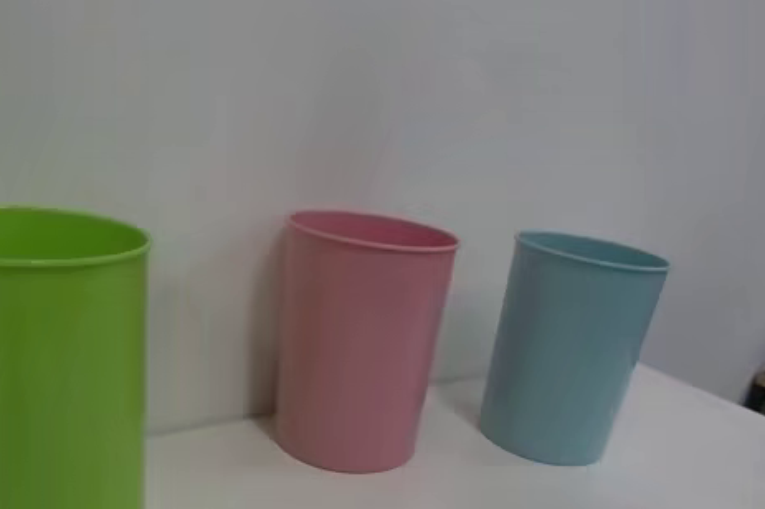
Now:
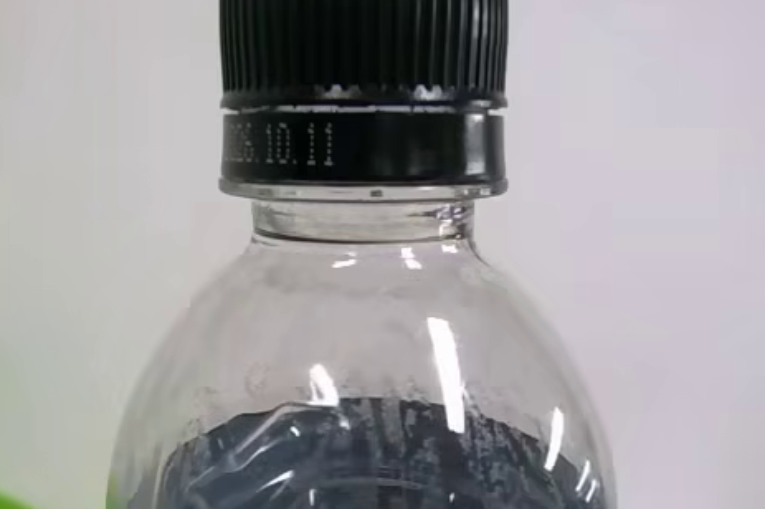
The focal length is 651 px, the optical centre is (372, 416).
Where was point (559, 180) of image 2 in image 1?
out of view
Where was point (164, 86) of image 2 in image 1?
out of view
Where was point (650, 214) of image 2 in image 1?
out of view
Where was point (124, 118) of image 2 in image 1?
out of view
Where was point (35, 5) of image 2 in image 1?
out of view
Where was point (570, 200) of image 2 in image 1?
out of view
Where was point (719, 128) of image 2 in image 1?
out of view
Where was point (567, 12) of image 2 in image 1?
out of view
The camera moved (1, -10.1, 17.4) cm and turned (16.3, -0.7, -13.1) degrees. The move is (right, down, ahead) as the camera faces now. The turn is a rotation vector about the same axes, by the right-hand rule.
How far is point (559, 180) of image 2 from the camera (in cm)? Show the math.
In image 1: out of view, so can't triangulate
Depth ~ 50.9 cm
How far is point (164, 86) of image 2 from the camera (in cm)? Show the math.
In image 1: out of view, so can't triangulate
Depth ~ 35.7 cm
